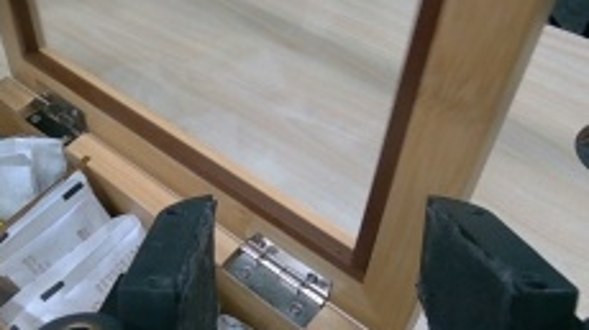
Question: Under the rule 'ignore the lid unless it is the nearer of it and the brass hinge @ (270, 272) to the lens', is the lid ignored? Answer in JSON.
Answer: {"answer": "yes"}

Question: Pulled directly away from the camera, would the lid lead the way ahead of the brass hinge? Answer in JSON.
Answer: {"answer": "yes"}

